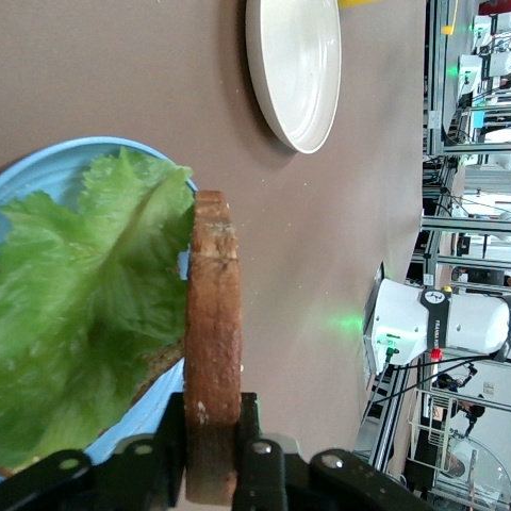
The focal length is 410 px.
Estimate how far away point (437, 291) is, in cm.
85.7
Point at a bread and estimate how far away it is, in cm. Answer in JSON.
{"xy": [212, 340], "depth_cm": 12.8}
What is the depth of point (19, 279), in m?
0.16
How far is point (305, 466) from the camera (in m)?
0.12
